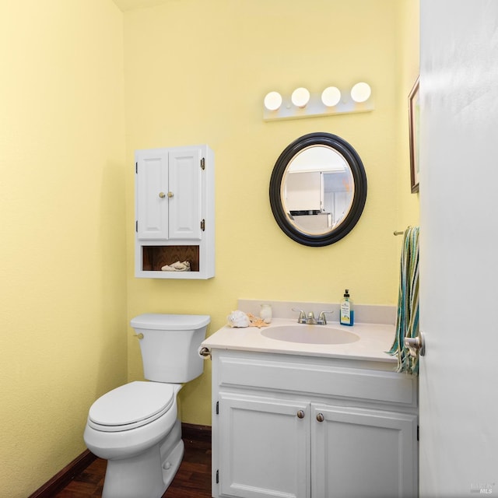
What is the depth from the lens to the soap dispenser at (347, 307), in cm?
186.5
